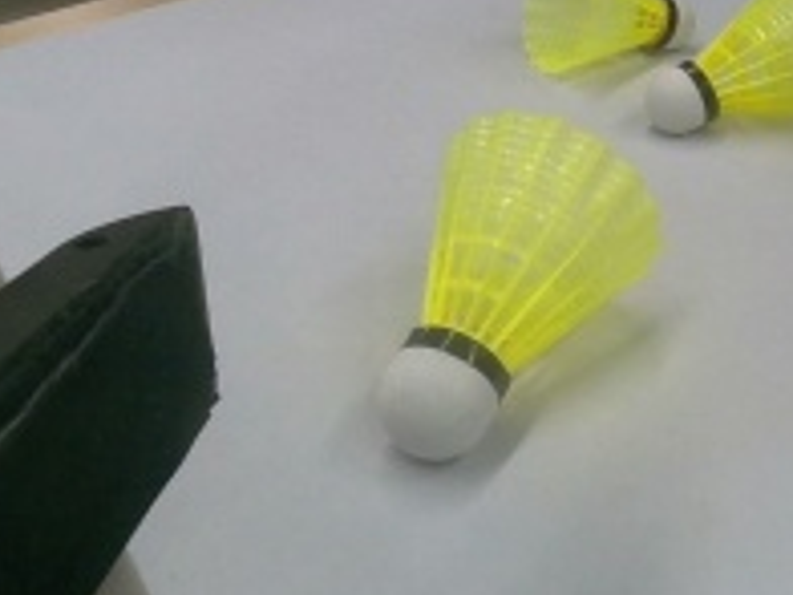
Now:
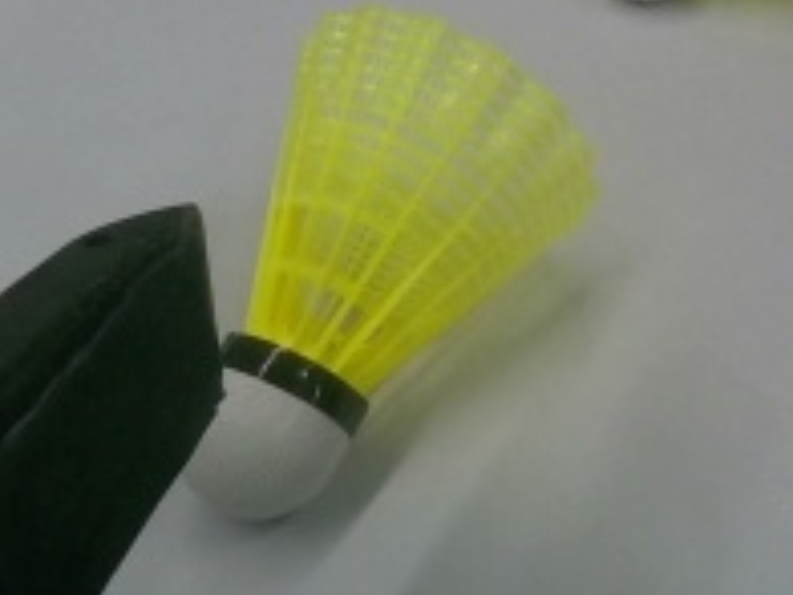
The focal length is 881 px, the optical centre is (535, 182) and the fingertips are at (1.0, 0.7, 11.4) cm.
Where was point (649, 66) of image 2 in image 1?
[684, 179]
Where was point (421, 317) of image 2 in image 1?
[547, 319]
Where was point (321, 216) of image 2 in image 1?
[478, 248]
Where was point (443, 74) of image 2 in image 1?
[559, 152]
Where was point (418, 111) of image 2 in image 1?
[543, 177]
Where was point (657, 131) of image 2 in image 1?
[695, 223]
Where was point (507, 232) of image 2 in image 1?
[604, 263]
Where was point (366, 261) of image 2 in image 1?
[511, 276]
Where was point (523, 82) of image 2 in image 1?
[614, 160]
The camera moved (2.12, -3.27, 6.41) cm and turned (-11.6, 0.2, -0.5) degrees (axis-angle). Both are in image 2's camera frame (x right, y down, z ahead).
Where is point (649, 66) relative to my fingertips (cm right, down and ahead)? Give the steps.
Same point in image 1: (684, 179)
Lens distortion: small
With the camera's turn undone = (684, 179) rotated by (11.6, -0.2, 0.5) degrees = (685, -1)
Parallax in y = -1 − 66 = -67 px
Pixels from centre = -1 − 182 = -183 px
Depth = (focal length × move down − pixels from centre × move ahead) / parallax = (881 × (-3.27) − (-183) × 6.41) / (-67) = (-2880.87 − (-1173.03)) / (-67) = -1707.84 / (-67) = 25.5 cm
Right of the camera = (x − centre x) × depth / focal length = (649 − 535) × 25.5 / 881 = 3.3 cm
Down from the camera = (y − centre y) × depth / focal length = (66 − 182) × 25.5 / 881 = -3.4 cm
From the fingertips = (right, down, depth) − fingertips = (3.3, -3.4, 25.5) − (1.0, 0.7, 11.4) = (2.3, -4.1, 14.1) cm
If I closed now, would that point be between the fingertips? no
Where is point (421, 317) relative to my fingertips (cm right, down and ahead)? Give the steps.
Same point in image 1: (547, 319)
Lens distortion: small
With the camera's turn undone = (547, 319) rotated by (11.6, -0.2, 0.5) degrees = (543, 140)
Parallax in y = 140 − 317 = -177 px
Pixels from centre = 140 − 182 = -42 px
Depth = (focal length × move down − pixels from centre × move ahead) / parallax = (881 × (-3.27) − (-42) × 6.41) / (-177) = (-2880.87 − (-269.22)) / (-177) = -2611.65 / (-177) = 14.8 cm
Right of the camera = (x − centre x) × depth / focal length = (421 − 535) × 14.8 / 881 = -1.9 cm
Down from the camera = (y − centre y) × depth / focal length = (317 − 182) × 14.8 / 881 = 2.3 cm
From the fingertips = (right, down, depth) − fingertips = (-1.9, 2.3, 14.8) − (1.0, 0.7, 11.4) = (-2.9, 1.6, 3.4) cm
If I closed now, would that point be between the fingertips? no
